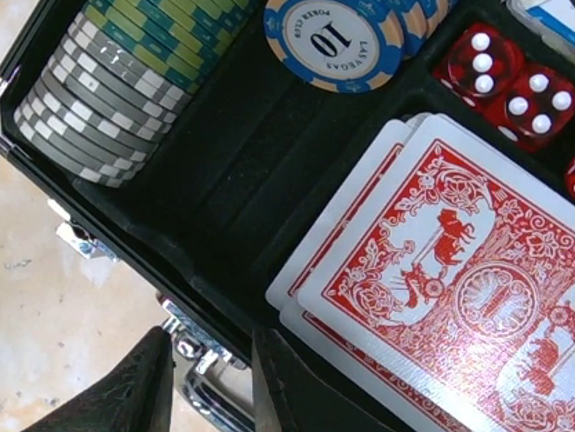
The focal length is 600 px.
Along the viewing direction, how far away is the spot at pixel (177, 155), in inches?
From where the picture was taken, the spot at pixel (177, 155) is about 7.2 inches away.
Let me know whether the spot at pixel (527, 420) is farther from the camera than 9 inches.
No.
Does the spot at pixel (26, 75) lie beyond 10 inches of the camera?
No.
how far away is the spot at pixel (328, 122) from the camera in this shot
Use inches.
The distance between the camera and the spot at pixel (328, 122) comes out to 7.3 inches.
Based on this photo, what's the distance between the spot at pixel (26, 75) and the spot at pixel (250, 29), in inches?
The spot at pixel (26, 75) and the spot at pixel (250, 29) sit about 2.7 inches from each other.
How far away from the viewer does the spot at pixel (250, 29) sit, in inches?
The depth of the spot at pixel (250, 29) is 7.1 inches.
I'm wondering how far the spot at pixel (357, 22) is from the spot at pixel (177, 155). Use inches.
The spot at pixel (177, 155) and the spot at pixel (357, 22) are 2.6 inches apart.
